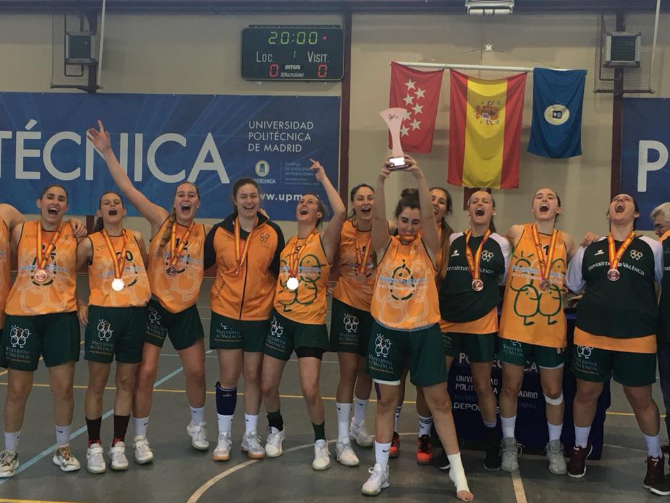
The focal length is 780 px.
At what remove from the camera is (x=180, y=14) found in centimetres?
1571

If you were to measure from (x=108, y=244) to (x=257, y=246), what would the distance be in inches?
38.3

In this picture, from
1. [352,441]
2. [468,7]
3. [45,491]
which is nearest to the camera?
[45,491]

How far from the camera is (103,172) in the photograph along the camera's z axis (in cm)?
1589

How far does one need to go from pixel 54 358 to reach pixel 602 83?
500 inches

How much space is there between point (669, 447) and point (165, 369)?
205 inches

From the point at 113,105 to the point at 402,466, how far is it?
1253cm

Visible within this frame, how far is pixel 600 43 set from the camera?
48.6 feet

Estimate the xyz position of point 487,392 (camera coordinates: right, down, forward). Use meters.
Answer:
(1.01, 0.93, 5.20)

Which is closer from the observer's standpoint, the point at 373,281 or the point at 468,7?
the point at 373,281

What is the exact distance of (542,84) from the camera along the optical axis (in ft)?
47.8

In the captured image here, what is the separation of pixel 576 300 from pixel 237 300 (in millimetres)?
2491

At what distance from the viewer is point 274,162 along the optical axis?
15.7 meters

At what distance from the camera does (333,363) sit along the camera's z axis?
8837 millimetres

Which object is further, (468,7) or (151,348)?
(468,7)

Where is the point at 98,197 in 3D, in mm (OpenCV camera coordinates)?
(-4857, -1117, 15868)

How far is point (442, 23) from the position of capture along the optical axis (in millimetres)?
15097

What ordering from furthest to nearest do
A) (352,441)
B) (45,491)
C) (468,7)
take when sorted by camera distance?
(468,7) → (352,441) → (45,491)

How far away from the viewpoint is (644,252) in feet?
16.0

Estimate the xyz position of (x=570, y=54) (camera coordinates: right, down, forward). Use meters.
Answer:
(4.56, -3.82, 14.93)

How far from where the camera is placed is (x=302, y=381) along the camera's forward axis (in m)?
5.08

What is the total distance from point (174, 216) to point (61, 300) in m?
0.90

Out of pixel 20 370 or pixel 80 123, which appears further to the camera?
pixel 80 123
